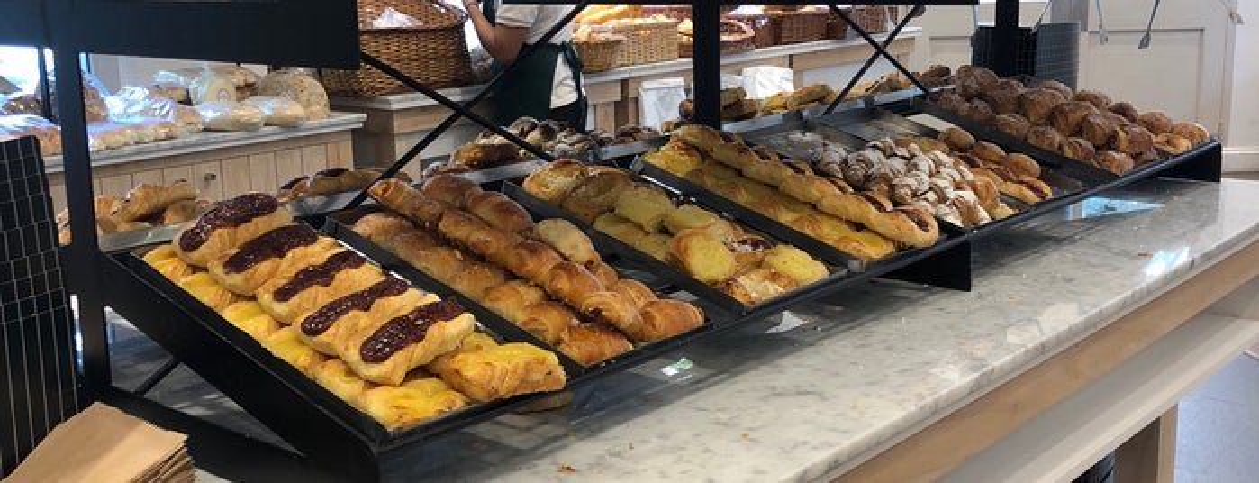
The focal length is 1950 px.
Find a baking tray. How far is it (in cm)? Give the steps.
Pixel: (292, 377)
Opposite edges: (116, 258), (544, 395)
Size in the image = sqrt((544 - 116)**2 + (395 - 258)**2) = 449 px
Actual size ~ 48.0 cm
Distance from the camera = focal length * actual size / size in the image = 1950 * 48.0 / 449 = 208.5 cm
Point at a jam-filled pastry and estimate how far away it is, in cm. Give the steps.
Pixel: (359, 312)
Opposite edges: (299, 336), (436, 296)
Size in the image = sqrt((436 - 299)**2 + (336 - 296)**2) = 143 px
Actual size ~ 15.6 cm
Distance from the camera = focal length * actual size / size in the image = 1950 * 15.6 / 143 = 212.7 cm
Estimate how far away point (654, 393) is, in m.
2.32
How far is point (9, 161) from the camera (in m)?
2.07
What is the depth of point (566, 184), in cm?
259.1
